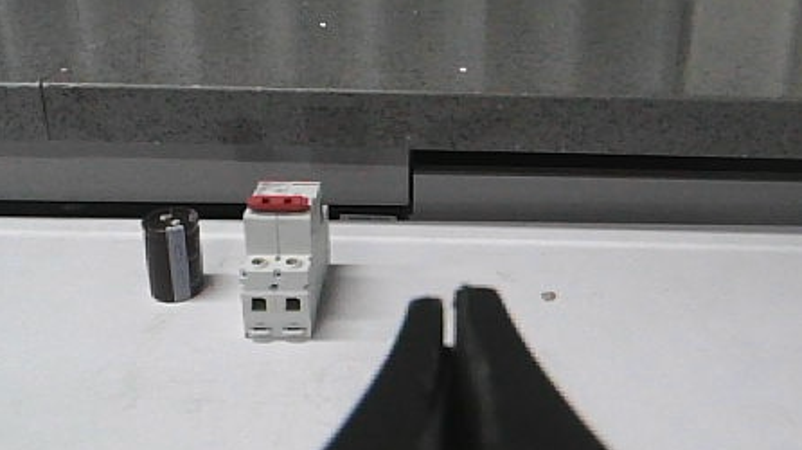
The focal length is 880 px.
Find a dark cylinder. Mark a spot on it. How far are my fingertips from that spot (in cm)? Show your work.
Where the fingertips would meet: at (469, 362), depth ≈ 11.7 cm
Dark cylinder: at (171, 225), depth ≈ 47.7 cm
Forward = object depth - fingertip depth = 47.7 - 11.7 = 36.0 cm
Right of the fingertips ≈ -15.1 cm
Down from the fingertips ≈ 2.5 cm
Distance = √(forward² + right² + down²) = √(36.0² + (-15.1)² + 2.5²) = 39.1 cm
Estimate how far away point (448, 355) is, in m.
0.095
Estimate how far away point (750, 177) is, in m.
0.574
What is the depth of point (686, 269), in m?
0.531
